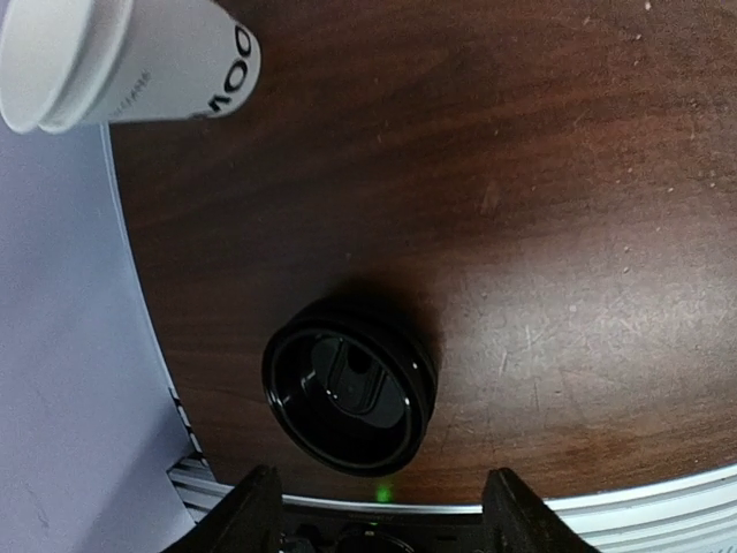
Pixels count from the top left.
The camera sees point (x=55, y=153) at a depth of 0.24 metres.
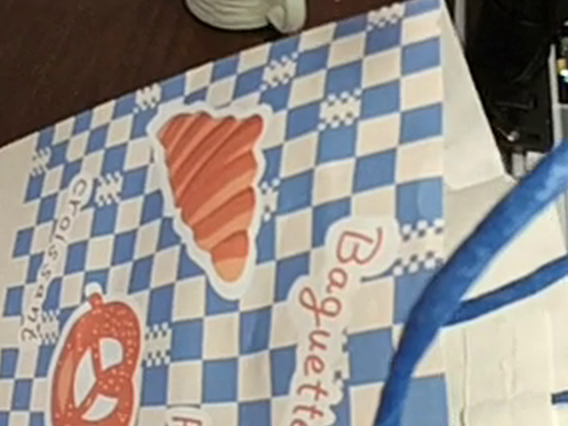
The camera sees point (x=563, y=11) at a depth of 0.41 metres.
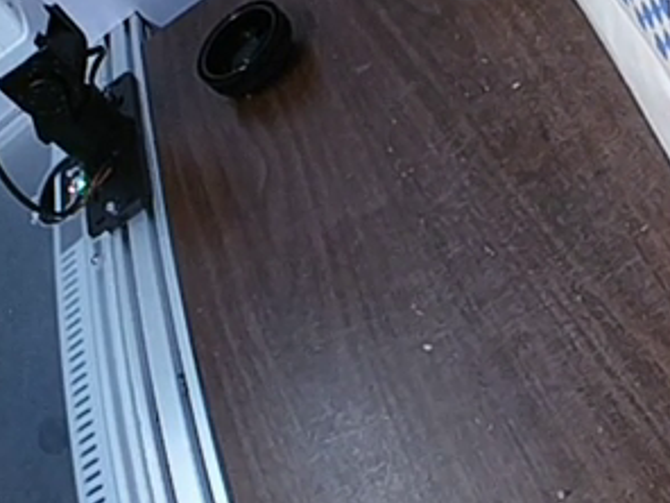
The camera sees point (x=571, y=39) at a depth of 0.51 metres.
